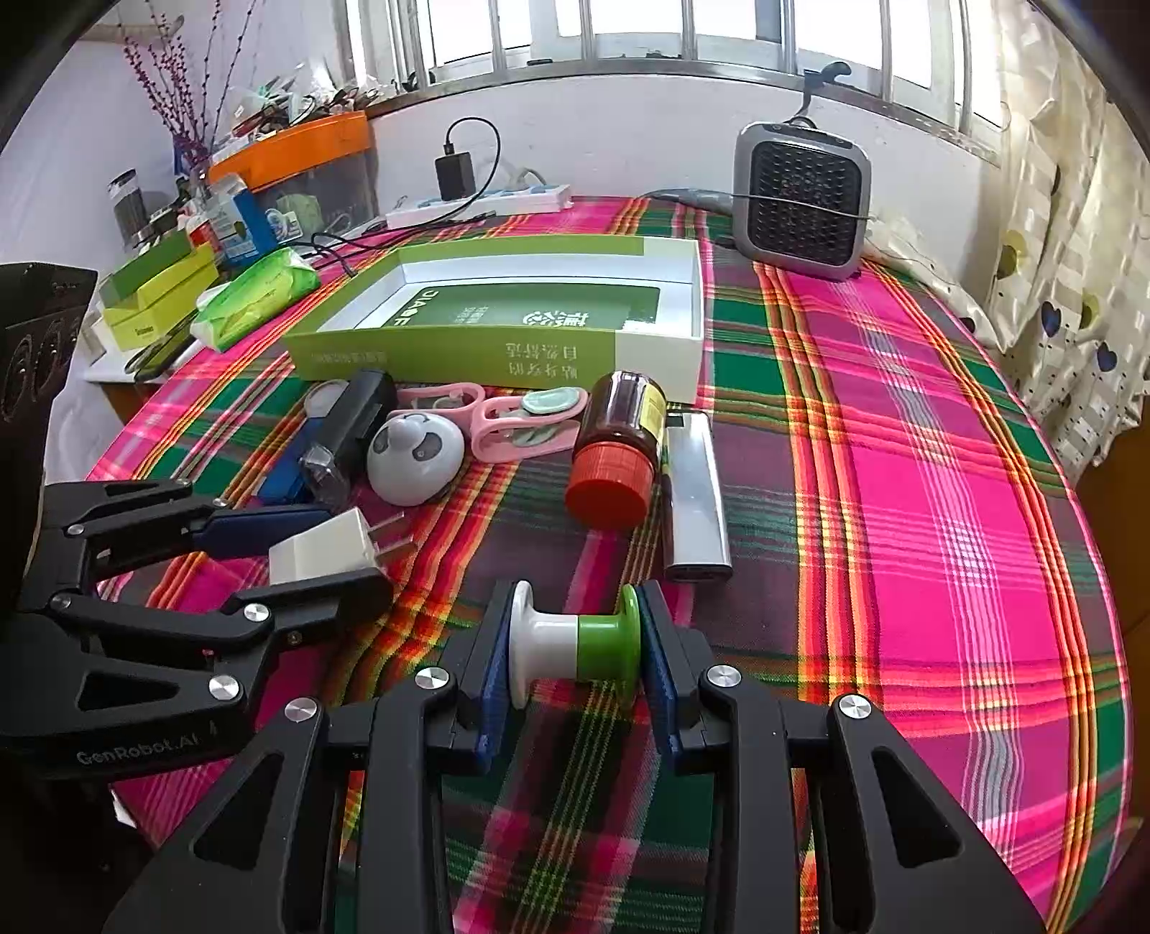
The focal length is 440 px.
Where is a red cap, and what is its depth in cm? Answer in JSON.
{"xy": [609, 488], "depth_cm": 13.7}
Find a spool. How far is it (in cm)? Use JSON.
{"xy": [568, 646], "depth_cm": 10.0}
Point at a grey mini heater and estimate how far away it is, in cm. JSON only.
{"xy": [800, 179], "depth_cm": 25.5}
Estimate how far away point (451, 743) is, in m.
0.07
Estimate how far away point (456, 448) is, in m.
0.17
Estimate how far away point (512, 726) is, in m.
0.11
